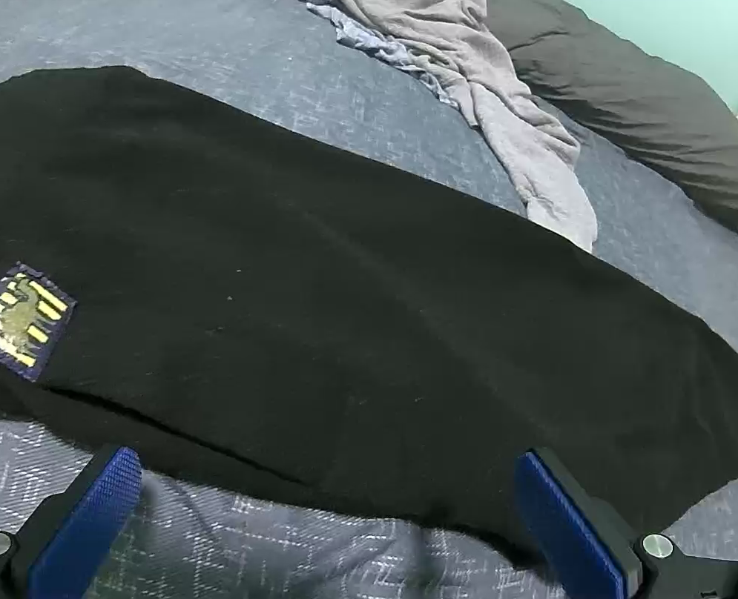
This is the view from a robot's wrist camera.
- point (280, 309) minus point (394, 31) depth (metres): -0.36
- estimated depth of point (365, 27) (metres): 0.53
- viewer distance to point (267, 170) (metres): 0.21
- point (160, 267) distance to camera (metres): 0.15
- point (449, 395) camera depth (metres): 0.18
